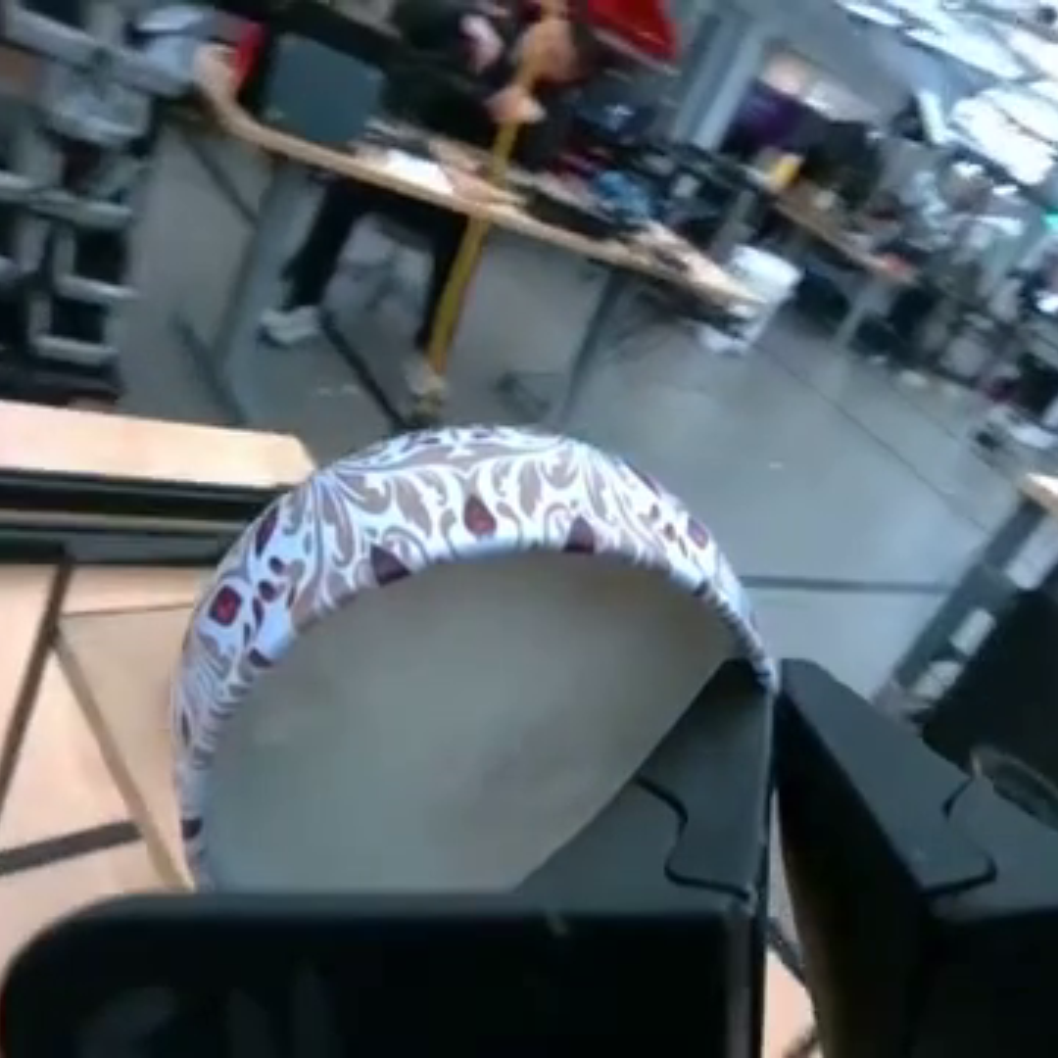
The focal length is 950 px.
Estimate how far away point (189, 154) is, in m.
3.949
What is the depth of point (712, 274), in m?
3.072
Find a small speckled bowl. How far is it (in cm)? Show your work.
Pixel: (471, 615)
Edge pixels: (188, 853), (659, 492)
Span in pixels = sqrt((659 - 188)^2 + (853 - 492)^2) = 593 px
Actual span: about 5.8 cm
Distance = focal length * actual span / span in pixels = 950 * 5.8 / 593 = 9.3 cm
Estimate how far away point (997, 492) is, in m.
5.050
